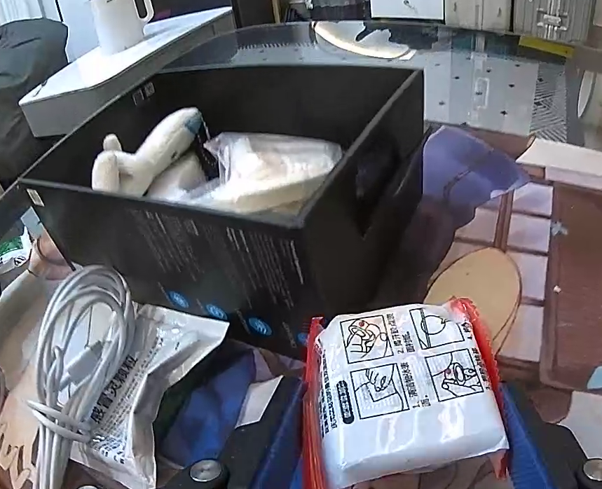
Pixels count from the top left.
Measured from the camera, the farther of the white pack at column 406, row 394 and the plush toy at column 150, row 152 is the plush toy.
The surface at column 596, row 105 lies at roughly 31.0 cm from the camera.
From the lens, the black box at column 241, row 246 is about 13.2 cm away.
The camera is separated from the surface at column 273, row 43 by 60.8 cm.
